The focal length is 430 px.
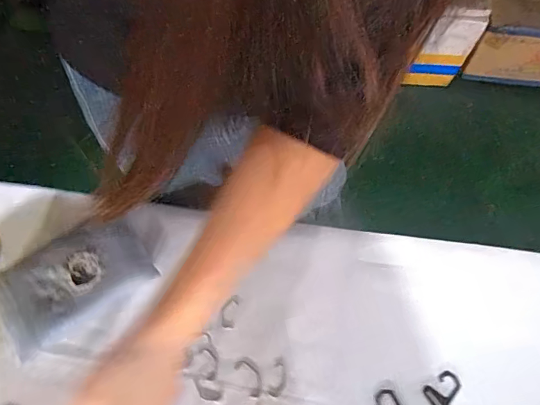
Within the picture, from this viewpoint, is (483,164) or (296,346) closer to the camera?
(296,346)

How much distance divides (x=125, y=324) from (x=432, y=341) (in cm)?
35.3

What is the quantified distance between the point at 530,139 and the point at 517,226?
11.04 inches

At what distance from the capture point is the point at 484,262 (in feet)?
1.83

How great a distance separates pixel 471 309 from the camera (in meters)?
0.53

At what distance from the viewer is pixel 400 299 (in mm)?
525

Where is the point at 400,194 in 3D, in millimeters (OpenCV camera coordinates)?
(424, -29, 1385)

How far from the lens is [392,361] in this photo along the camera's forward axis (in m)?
0.49

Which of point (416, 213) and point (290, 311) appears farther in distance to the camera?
point (416, 213)

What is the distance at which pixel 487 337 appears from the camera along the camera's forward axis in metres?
0.53

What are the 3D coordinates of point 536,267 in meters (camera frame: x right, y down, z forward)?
(0.352, 0.086, 0.569)

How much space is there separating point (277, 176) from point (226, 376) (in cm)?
29.1

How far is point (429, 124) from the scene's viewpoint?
1.38 meters

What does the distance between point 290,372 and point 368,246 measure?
17.4 cm

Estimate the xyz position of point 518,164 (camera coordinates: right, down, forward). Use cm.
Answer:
(74.6, -11.6, 127.0)

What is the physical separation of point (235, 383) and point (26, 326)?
0.777ft

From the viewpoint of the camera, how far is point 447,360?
0.50 meters

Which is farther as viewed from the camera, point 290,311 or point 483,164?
point 483,164

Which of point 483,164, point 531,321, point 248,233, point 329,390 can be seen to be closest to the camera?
point 248,233

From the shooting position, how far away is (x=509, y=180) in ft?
4.17

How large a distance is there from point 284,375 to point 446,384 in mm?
180

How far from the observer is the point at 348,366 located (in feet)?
1.61

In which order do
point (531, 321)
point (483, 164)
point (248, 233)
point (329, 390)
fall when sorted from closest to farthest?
point (248, 233) → point (329, 390) → point (531, 321) → point (483, 164)
